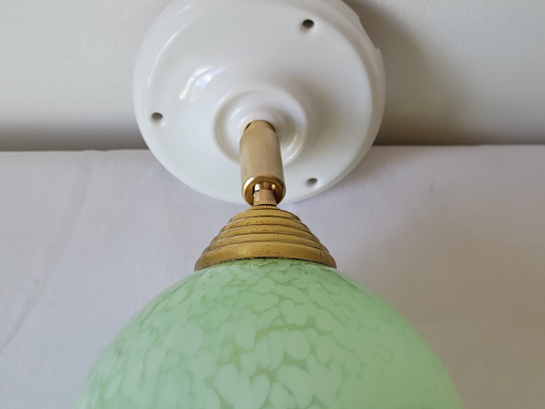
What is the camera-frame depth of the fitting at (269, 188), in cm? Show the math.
Opposite edges: (263, 120), (263, 258)
Physical size across the view ≈ 5.9 cm
Apparent size = 258 - 120 = 138 px
Focal length ≈ 720 px
Distance = focal length * physical size / apparent size = 720 * 5.9 / 138 = 30.8 cm
